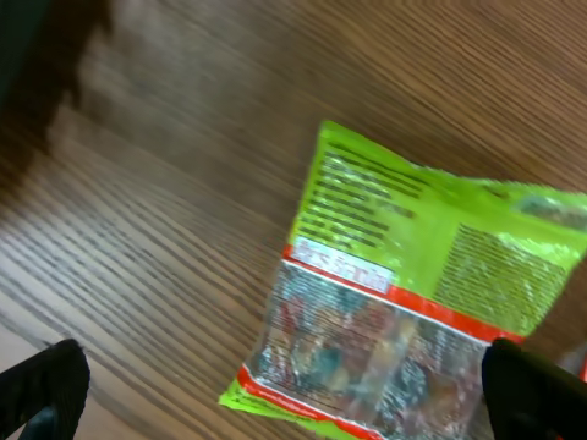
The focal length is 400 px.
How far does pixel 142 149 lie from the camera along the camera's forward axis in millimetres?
212

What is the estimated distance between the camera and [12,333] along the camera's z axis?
23.1 cm

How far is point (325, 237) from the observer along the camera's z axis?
0.197 meters

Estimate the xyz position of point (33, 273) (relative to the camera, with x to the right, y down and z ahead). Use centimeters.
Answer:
(-15.0, 3.1, 22.5)

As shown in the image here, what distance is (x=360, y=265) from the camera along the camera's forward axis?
193mm

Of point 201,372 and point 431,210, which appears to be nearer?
point 431,210

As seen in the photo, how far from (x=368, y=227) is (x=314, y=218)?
0.027 m

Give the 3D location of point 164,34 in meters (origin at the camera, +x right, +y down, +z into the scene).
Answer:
(-0.066, -0.095, 0.203)

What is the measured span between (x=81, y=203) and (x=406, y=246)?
0.175 meters

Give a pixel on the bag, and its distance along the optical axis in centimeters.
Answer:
(421, 293), 19.0 centimeters

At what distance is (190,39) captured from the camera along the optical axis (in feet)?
0.665

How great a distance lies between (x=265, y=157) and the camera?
0.688 ft

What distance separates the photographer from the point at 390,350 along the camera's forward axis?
194 mm

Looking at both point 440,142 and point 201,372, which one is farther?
point 201,372

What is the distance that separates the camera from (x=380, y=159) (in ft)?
0.636

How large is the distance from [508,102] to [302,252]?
0.129 metres

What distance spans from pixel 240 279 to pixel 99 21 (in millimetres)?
154
